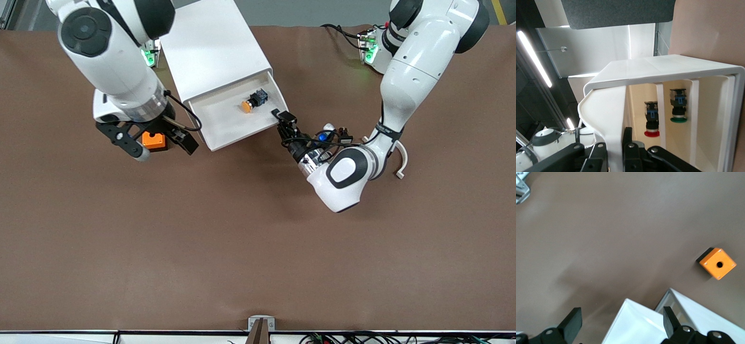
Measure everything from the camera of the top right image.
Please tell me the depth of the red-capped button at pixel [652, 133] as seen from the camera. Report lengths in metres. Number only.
0.318
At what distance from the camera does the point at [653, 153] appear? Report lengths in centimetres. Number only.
10.7
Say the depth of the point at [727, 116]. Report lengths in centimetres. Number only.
27.8
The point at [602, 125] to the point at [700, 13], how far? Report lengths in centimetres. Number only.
41.9
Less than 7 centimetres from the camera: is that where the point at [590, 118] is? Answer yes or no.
no
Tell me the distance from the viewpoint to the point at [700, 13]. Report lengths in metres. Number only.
0.389
